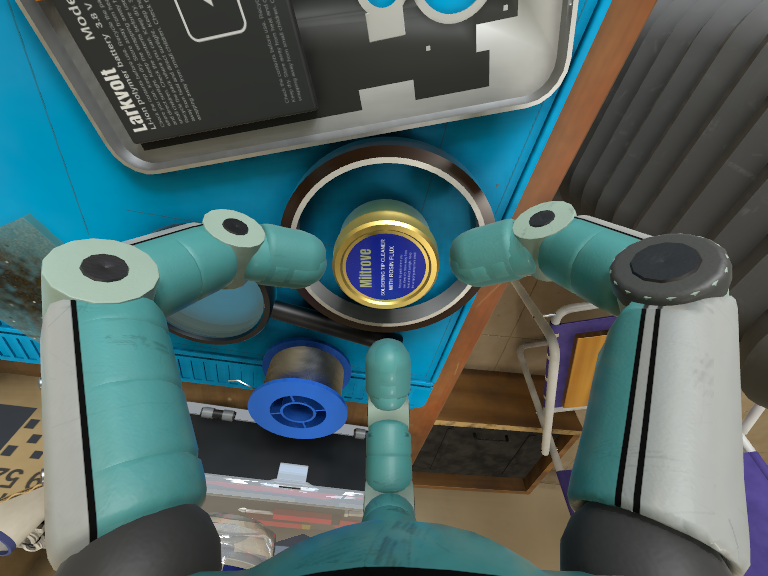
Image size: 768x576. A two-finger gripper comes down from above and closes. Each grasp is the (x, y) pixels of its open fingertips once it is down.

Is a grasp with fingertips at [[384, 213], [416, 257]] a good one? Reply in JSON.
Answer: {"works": false, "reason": "too_narrow"}

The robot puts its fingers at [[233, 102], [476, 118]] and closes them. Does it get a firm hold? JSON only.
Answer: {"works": false, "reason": "misses"}

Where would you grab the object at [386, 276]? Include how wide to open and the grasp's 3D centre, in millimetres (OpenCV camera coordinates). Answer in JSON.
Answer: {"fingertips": [[310, 243], [460, 244]], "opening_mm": 62, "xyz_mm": [1, -18, 146]}

